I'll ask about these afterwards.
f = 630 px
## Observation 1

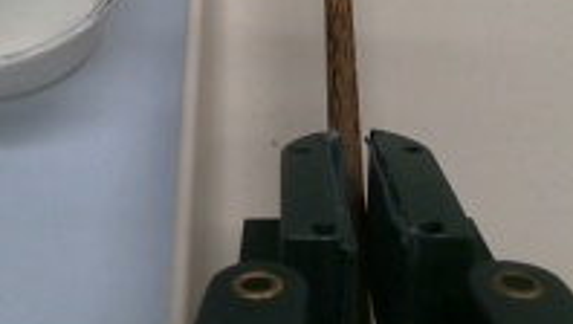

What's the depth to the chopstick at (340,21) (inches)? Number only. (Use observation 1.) 5.7
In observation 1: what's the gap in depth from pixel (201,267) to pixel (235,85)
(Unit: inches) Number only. 1.0
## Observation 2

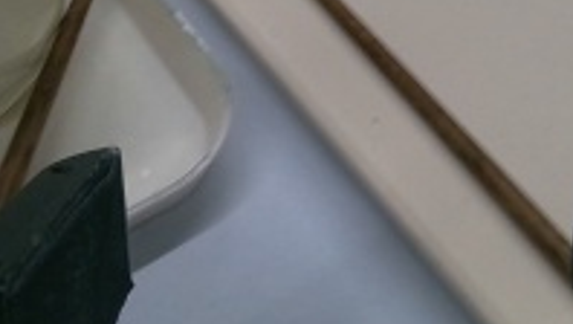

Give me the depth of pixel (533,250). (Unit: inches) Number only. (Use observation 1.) 4.9
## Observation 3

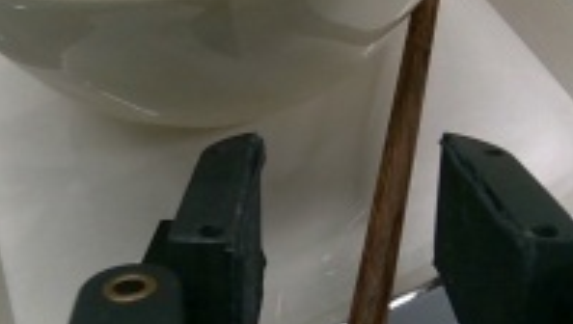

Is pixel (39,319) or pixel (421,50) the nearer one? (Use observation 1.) pixel (39,319)
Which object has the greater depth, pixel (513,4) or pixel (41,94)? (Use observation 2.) pixel (513,4)
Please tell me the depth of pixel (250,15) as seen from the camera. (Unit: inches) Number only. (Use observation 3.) 3.4
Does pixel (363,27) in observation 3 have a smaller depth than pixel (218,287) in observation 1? no
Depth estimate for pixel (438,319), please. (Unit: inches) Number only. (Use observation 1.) 3.0
